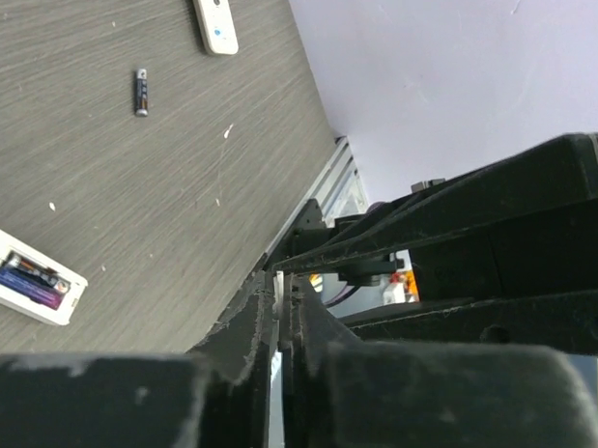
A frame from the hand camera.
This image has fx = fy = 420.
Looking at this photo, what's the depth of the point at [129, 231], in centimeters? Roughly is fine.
36 cm
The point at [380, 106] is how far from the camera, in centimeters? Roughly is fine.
75 cm
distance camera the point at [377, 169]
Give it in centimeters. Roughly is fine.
83 cm
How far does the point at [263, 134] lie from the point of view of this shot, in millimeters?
556 mm
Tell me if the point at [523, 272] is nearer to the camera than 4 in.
no
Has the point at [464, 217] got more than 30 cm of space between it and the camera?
no
